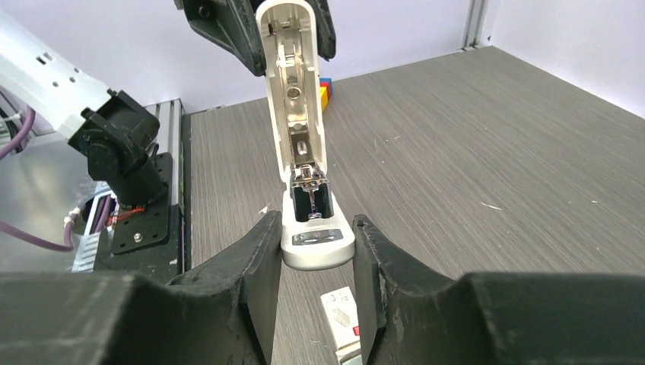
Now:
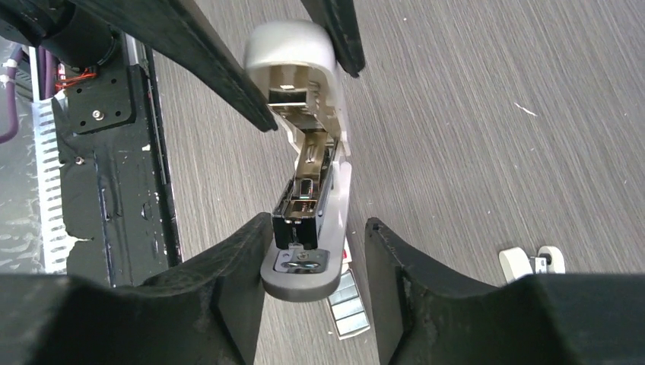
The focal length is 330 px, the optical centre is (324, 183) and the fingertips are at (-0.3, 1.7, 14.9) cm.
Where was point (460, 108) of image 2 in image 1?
[439, 210]
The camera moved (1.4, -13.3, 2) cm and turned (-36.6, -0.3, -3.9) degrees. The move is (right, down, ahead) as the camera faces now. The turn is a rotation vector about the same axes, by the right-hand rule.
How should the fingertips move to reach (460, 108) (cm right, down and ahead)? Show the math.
In image 1: (439, 210)
Lens distortion: small
With the camera's turn undone = (439, 210) rotated by (36.6, 0.3, 3.9) degrees = (466, -12)
Disparity in y = -12 - 108 = -120 px
Pixels from centre = -12 - 183 = -195 px
Depth = (focal length * move down - pixels from centre * move ahead) / disparity = (330 * (-13.3) - (-195) * 2) / (-120) = (-4389 - (-390)) / (-120) = -3999 / (-120) = 33.3 cm
Right of the camera = (x - centre x) * depth / focal length = (460 - 324) * 33.3 / 330 = 13.7 cm
Down from the camera = (y - centre y) * depth / focal length = (108 - 183) * 33.3 / 330 = -7.6 cm
From the fingertips = (right, down, depth) - fingertips = (13.7, -7.6, 33.3) - (-0.3, 1.7, 14.9) = (14.0, -9.3, 18.4) cm
Between the fingers? no
